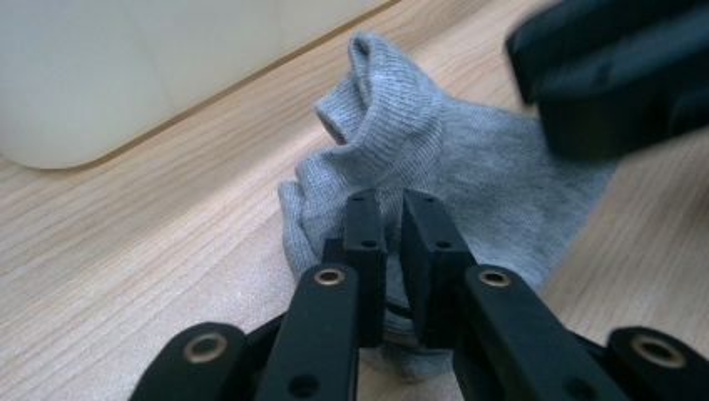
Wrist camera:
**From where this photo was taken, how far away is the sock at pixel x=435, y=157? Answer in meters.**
Approximately 0.102 m

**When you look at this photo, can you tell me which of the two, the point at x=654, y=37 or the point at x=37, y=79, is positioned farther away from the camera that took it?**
The point at x=37, y=79

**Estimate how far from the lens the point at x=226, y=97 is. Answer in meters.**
Approximately 0.164 m

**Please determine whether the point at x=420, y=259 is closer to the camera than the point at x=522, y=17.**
Yes

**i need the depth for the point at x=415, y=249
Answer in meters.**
Approximately 0.081 m

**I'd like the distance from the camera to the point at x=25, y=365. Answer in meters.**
Approximately 0.099 m

